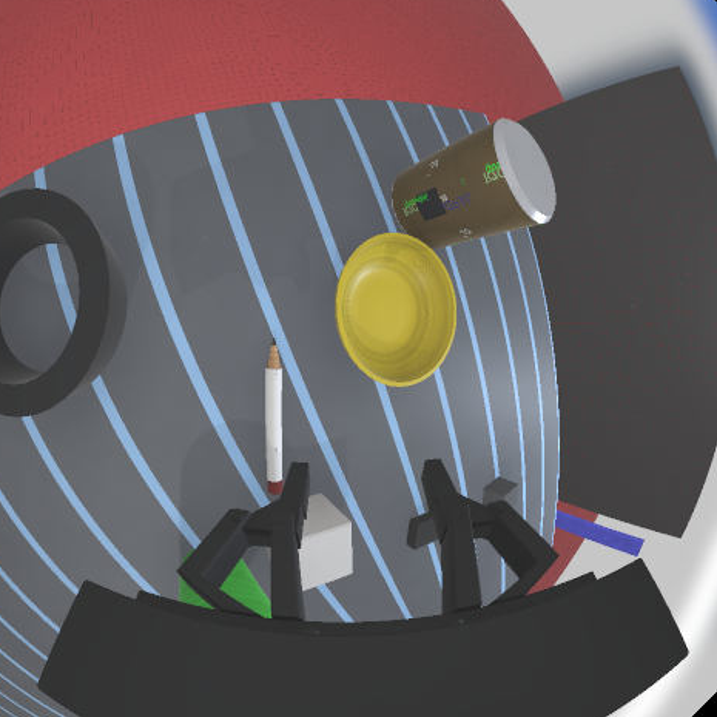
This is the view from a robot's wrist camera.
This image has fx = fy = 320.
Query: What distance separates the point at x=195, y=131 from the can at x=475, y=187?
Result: Roughly 18.3 centimeters.
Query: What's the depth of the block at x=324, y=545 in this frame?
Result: About 17.2 centimeters from the camera.
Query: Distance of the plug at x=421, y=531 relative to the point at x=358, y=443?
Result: Best guess: 11.4 centimeters.
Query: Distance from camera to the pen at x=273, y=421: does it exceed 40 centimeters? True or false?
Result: False
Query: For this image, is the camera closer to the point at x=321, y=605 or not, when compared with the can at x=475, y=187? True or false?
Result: False
